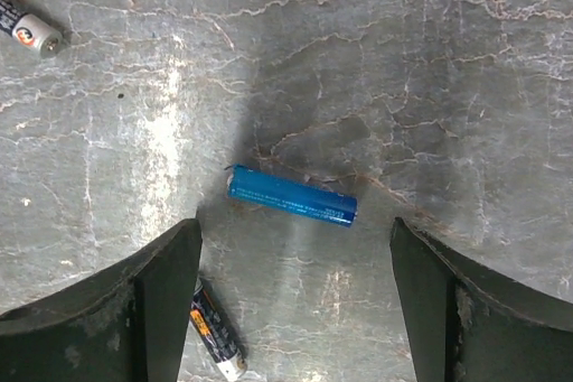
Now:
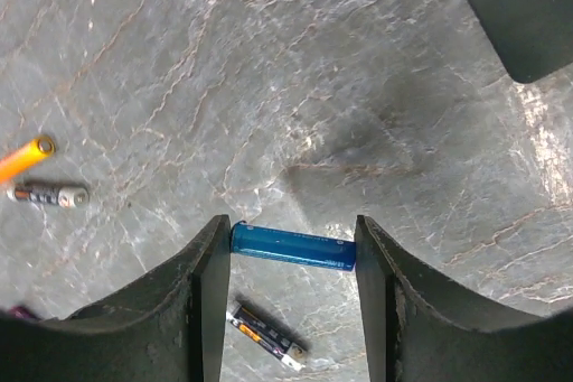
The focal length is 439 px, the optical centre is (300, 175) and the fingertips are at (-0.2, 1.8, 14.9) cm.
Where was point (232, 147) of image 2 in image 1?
[313, 116]
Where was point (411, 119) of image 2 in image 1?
[510, 204]
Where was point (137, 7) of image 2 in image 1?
out of view
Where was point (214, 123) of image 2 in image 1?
[310, 77]
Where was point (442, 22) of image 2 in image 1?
out of view
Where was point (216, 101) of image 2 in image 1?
[331, 55]
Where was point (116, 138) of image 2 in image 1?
[161, 4]
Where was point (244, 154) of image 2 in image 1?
[322, 132]
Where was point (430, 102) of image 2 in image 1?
[536, 200]
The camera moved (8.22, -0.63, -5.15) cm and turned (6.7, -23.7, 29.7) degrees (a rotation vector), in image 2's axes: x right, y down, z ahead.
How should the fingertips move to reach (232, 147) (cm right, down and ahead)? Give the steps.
Same point in image 1: (313, 116)
Lens distortion: small
Without the rotation = (313, 116) rotated by (-6.7, 23.7, -29.7) degrees = (477, 115)
Disparity in x = 477 - 232 = 245 px
Pixels from centre = 477 - 300 = 177 px
Depth = (focal length · move right - pixels from centre · move ahead) / disparity = (439 · 8.22 - 177 · (-5.15)) / 245 = (3608.58 - (-911.55)) / 245 = 4520.13 / 245 = 18.4 cm
Right of the camera = (x - centre x) · depth / focal length = (232 - 300) · 18.4 / 439 = -2.9 cm
Down from the camera = (y - centre y) · depth / focal length = (147 - 175) · 18.4 / 439 = -1.2 cm
From the fingertips = (right, down, depth) - fingertips = (-2.9, -1.2, 18.4) - (-0.2, 1.8, 14.9) = (-2.7, -3.0, 3.5) cm
Is that point where the fingertips would close? no
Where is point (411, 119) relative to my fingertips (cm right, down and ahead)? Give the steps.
Same point in image 1: (510, 204)
Lens distortion: small
Without the rotation = (510, 204) rotated by (-6.7, 23.7, -29.7) degrees = (794, 67)
Disparity in x = 794 - 411 = 383 px
Pixels from centre = 794 - 300 = 494 px
Depth = (focal length · move right - pixels from centre · move ahead) / disparity = (439 · 8.22 - 494 · (-5.15)) / 383 = (3608.58 - (-2544.1)) / 383 = 6152.68 / 383 = 16.1 cm
Right of the camera = (x - centre x) · depth / focal length = (411 - 300) · 16.1 / 439 = 4.1 cm
Down from the camera = (y - centre y) · depth / focal length = (119 - 175) · 16.1 / 439 = -2.1 cm
From the fingertips = (right, down, depth) - fingertips = (4.1, -2.1, 16.1) - (-0.2, 1.8, 14.9) = (4.3, -3.9, 1.2) cm
Is that point where the fingertips would close? no
